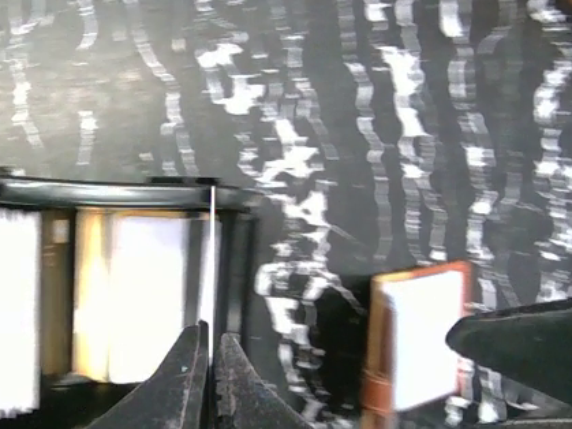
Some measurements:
**Question:** please estimate depth for the point at <395, 104>
[A] 417 mm
[B] 197 mm
**Answer:** A

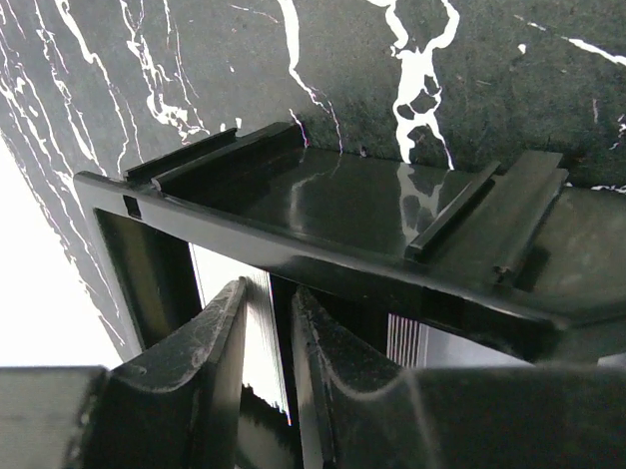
**Question:** please estimate depth for the point at <6, 178>
[A] 138 mm
[B] 400 mm
[C] 235 mm
**Answer:** B

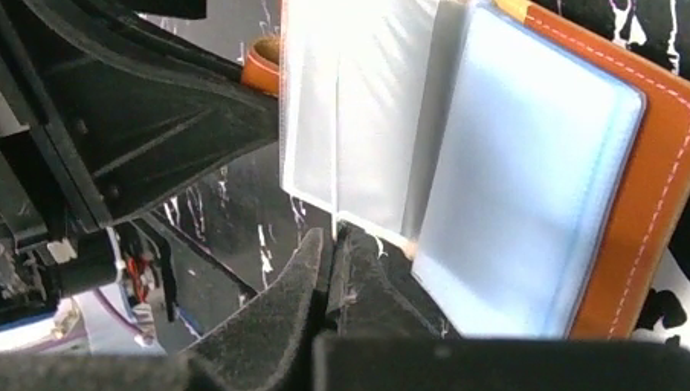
**Question:** please estimate depth for the point at <183, 113>
[A] 234 mm
[B] 101 mm
[C] 153 mm
[D] 356 mm
**Answer:** A

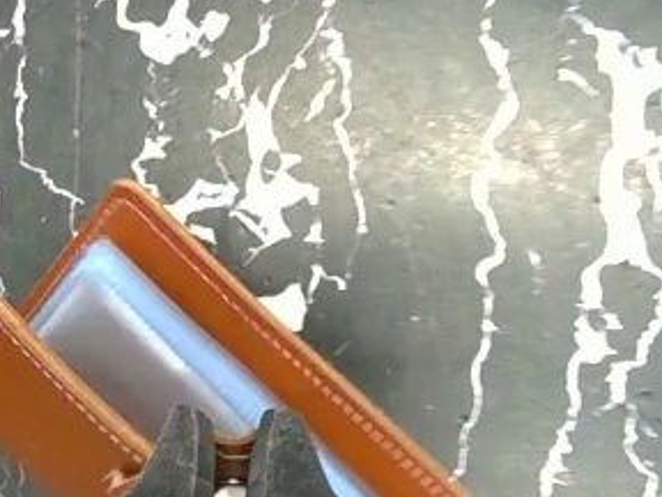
**Question:** please estimate depth for the point at <132, 385>
[A] 106 mm
[B] 56 mm
[C] 201 mm
**Answer:** C

